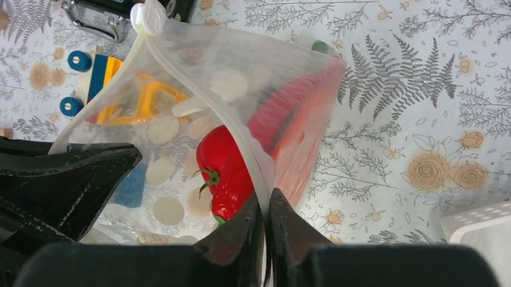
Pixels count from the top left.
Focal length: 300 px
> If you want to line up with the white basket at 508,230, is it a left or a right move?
right
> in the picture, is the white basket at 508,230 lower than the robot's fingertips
yes
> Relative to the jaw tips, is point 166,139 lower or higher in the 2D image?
higher
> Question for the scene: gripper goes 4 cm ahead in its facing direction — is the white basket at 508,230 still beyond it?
yes
